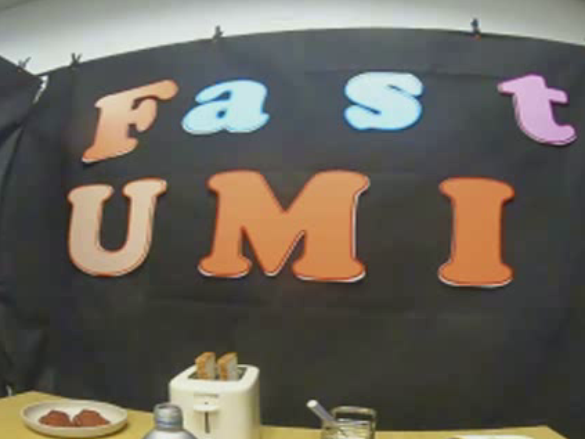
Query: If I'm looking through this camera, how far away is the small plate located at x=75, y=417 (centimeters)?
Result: 72.1
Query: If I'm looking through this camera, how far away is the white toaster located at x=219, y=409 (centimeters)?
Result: 62.0
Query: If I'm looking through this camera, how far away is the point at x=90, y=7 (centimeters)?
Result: 154.2
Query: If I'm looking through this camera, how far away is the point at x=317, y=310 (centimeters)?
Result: 94.7
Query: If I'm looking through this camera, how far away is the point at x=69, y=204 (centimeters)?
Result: 111.7
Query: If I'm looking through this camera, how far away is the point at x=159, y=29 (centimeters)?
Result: 142.8
